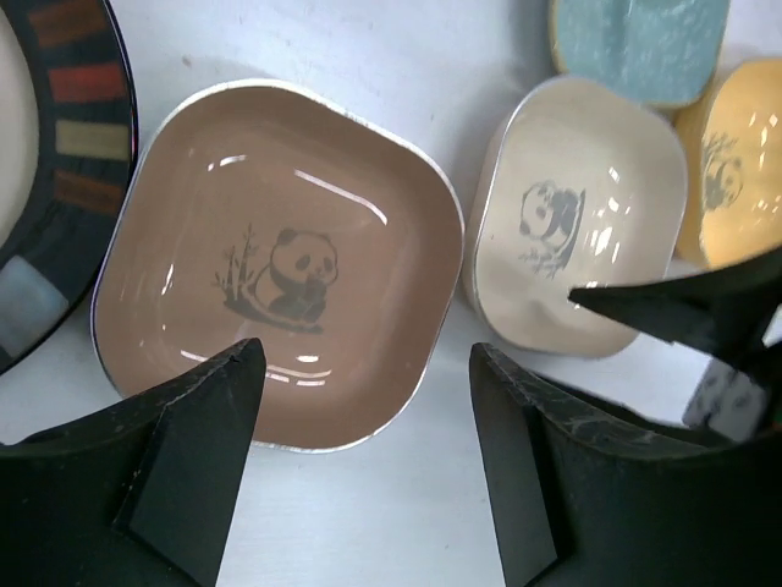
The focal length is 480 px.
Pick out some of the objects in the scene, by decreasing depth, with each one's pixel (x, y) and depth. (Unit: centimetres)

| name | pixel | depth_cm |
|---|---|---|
| beige square bowl | [583, 184] | 29.9 |
| light blue square dish | [662, 54] | 29.5 |
| beige square bowl | [270, 212] | 22.3 |
| black rimmed round plate | [69, 125] | 17.1 |

